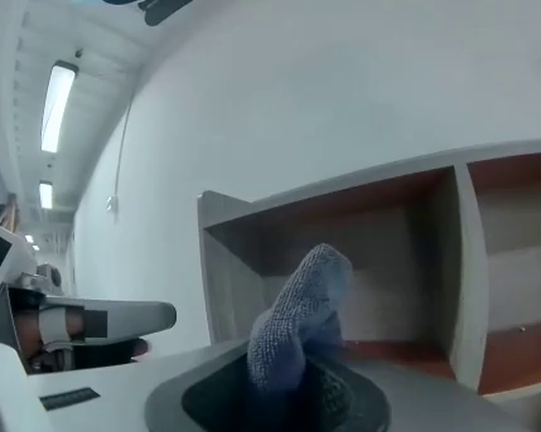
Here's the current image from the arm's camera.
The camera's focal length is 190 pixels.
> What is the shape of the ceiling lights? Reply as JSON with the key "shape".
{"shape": "long rectangle"}
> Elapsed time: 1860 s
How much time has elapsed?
1860 seconds
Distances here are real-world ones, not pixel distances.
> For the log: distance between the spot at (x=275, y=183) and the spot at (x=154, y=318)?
approx. 0.301 metres
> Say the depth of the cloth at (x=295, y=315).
approx. 0.071 metres
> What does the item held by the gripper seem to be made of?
It seems to be made of soft, textured fabric, like terry towelling.
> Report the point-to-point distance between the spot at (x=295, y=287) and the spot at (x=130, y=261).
approx. 0.928 metres
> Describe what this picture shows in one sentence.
A wrist or gripper camera view shows a bluish-grey cloth held up by a dark gripper in front of an open shelf unit, with a white wall and ceiling lights beyond.
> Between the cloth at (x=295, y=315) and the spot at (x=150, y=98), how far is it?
approx. 1.254 metres
